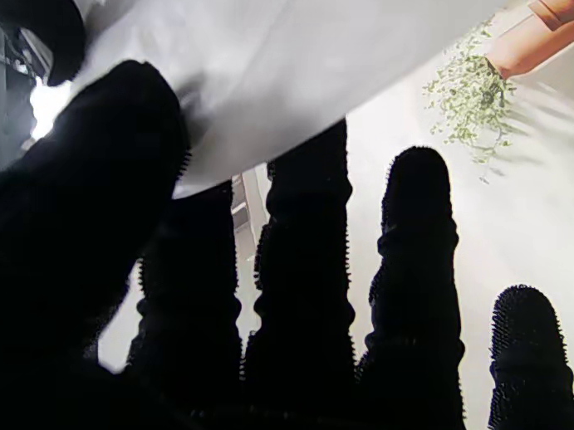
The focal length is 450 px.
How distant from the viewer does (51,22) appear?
0.13 metres

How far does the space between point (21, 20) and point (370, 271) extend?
65.3cm

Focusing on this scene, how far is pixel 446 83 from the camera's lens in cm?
73.1

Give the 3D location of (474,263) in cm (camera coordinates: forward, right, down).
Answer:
(63.5, 25.8, 6.6)

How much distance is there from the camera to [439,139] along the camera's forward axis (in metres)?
0.71

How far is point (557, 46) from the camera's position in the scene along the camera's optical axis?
2.072 feet

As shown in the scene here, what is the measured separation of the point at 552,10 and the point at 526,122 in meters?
0.17

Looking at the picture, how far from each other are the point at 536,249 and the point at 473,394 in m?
0.20

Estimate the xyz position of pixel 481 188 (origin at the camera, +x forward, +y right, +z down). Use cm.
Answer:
(65.7, 27.8, -3.9)

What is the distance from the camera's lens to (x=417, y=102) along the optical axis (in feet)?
2.48

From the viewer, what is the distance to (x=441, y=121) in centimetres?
72.2

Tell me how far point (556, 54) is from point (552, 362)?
65.2 cm

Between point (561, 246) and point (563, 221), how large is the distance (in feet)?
0.11

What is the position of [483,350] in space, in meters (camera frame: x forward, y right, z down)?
(0.594, 0.252, 0.173)

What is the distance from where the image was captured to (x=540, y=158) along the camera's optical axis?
0.61 meters

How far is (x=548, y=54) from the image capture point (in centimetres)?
63.7

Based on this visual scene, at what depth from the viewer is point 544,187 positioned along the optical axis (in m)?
0.60
